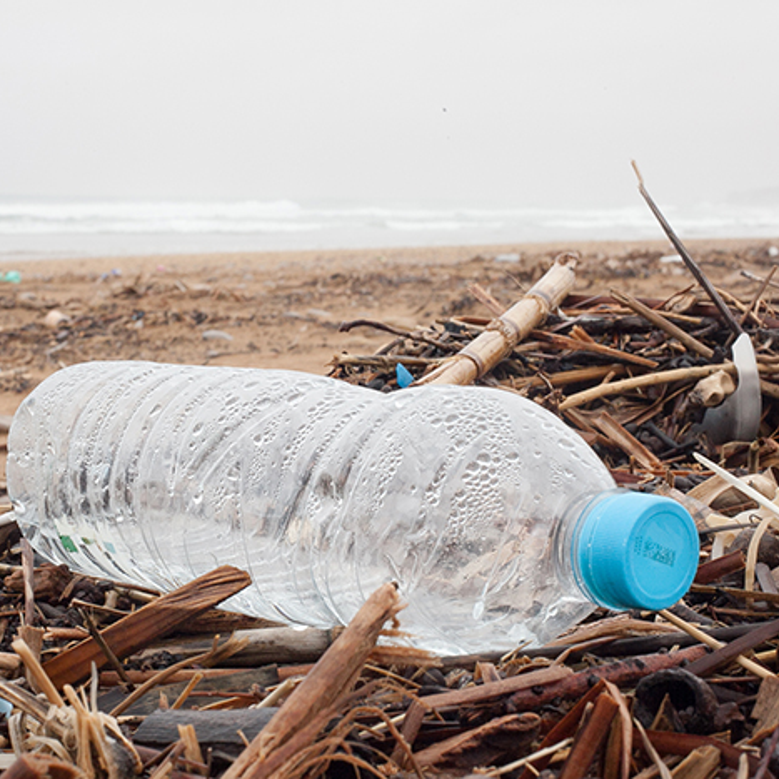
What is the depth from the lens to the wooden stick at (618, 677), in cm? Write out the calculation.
Edges: (504, 703), (706, 649)
True size parallel to the image plane ≈ 32.0 cm
Size in pixels = √((706 − 504)² + (703 − 649)²) = 209 px
Focal length ≈ 850 px
Distance from the camera = focal length × true size / size in pixels = 850 × 32.0 / 209 = 130.1 cm
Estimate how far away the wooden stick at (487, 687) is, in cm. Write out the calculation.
Edges: (424, 706), (571, 670)
True size parallel to the image plane ≈ 22.9 cm
Size in pixels = √((571 − 424)² + (706 − 670)²) = 151 px
Distance from the camera = focal length × true size / size in pixels = 850 × 22.9 / 151 = 128.9 cm
